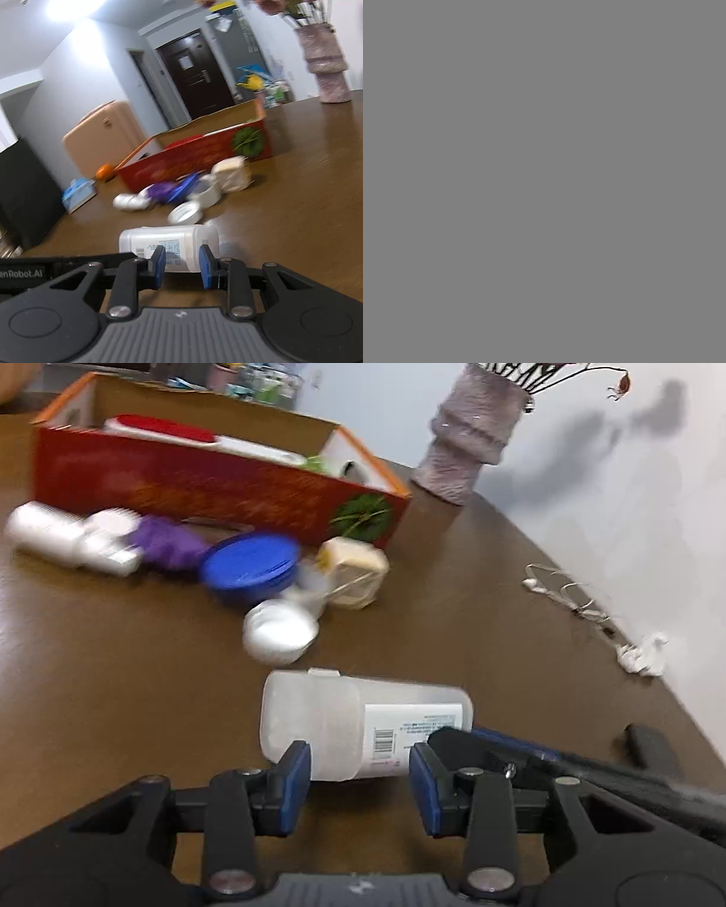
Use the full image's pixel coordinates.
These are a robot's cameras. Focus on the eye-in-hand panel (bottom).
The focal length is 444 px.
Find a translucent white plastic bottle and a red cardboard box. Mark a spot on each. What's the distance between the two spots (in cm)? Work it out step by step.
Translucent white plastic bottle: at (359, 721), depth ~ 16.0 cm
Red cardboard box: at (223, 484), depth ~ 31.6 cm
Gap across the image ~ 18.5 cm
Depth gap = 31.6 - 16.0 = 15.6 cm
Distance = sqrt(gap across the image**2 + depth gap**2) = sqrt(18.5**2 + 15.6**2) = 24.2 cm
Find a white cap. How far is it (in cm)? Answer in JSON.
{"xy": [280, 633], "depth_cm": 26.1}
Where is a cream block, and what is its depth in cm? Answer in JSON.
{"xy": [354, 570], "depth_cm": 32.0}
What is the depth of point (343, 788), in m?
0.21
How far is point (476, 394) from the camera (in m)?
0.61
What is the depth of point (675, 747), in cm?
42.6
